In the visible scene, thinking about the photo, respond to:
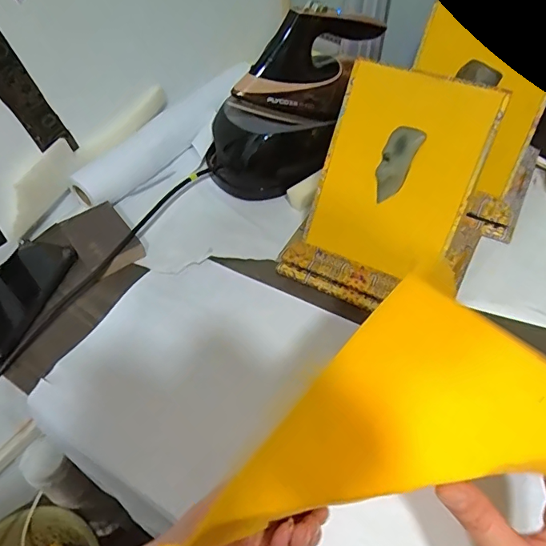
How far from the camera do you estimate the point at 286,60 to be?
1.919 ft

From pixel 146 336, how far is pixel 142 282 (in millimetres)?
74

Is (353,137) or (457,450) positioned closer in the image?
(457,450)

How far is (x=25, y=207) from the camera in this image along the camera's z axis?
60.1cm

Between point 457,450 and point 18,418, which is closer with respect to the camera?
point 457,450

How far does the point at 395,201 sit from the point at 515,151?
7.34 inches

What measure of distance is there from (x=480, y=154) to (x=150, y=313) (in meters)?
0.385

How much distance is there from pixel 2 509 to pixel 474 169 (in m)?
0.917

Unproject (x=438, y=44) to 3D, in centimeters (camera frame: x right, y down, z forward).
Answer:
(19.9, -27.6, 55.9)

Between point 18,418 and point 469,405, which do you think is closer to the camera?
point 469,405

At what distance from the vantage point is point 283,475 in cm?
21.6

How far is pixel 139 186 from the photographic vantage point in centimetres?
66.9

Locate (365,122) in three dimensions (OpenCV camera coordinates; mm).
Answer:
(95, -154, 475)

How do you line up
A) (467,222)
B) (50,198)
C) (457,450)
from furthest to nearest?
(50,198), (467,222), (457,450)

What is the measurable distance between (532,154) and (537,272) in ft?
0.598

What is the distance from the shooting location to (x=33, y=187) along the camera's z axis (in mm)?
597

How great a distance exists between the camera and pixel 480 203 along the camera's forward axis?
1.868 feet

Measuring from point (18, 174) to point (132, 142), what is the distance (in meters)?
0.160

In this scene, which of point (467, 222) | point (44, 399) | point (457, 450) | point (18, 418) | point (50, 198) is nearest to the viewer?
point (457, 450)

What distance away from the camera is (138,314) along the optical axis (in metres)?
0.531

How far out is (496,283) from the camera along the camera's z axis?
54.1 centimetres

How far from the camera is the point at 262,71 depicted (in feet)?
1.909

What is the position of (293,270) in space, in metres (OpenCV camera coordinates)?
(0.024, -0.003, 0.553)
